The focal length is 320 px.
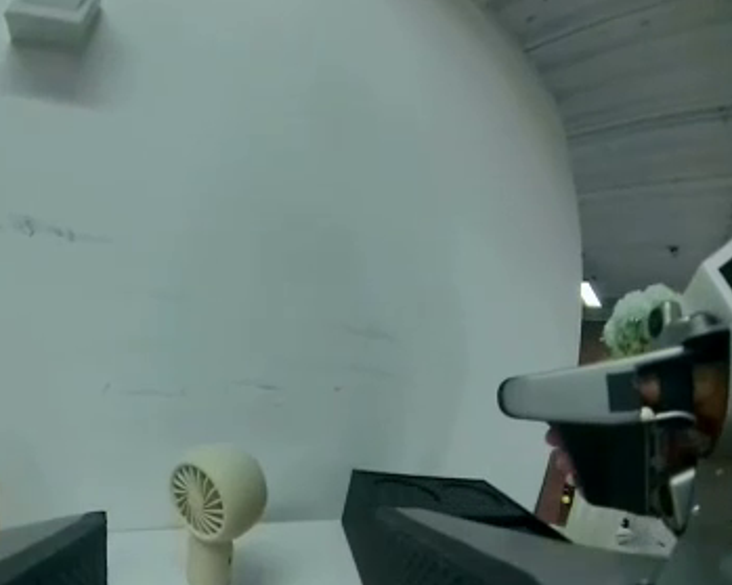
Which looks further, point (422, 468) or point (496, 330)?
point (496, 330)

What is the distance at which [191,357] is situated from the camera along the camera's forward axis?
0.29 meters

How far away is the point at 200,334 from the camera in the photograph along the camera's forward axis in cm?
30.3

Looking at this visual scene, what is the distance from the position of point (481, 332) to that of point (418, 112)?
1.568 ft

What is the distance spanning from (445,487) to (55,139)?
2.023ft

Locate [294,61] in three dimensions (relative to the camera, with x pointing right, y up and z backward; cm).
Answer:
(-8.2, 35.8, -44.5)

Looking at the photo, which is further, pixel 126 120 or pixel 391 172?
pixel 391 172

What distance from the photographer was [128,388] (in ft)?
0.79

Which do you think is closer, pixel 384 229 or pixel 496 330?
pixel 384 229

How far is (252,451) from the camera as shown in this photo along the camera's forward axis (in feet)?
1.09

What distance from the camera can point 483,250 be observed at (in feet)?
2.54

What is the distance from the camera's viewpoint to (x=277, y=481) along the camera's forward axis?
1.153ft

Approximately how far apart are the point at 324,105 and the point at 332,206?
166 mm

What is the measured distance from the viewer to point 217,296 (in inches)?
12.69

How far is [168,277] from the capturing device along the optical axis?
285 mm

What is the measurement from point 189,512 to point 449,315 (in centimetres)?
56.9

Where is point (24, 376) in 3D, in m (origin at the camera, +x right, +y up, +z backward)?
(-0.302, -0.065, -0.168)
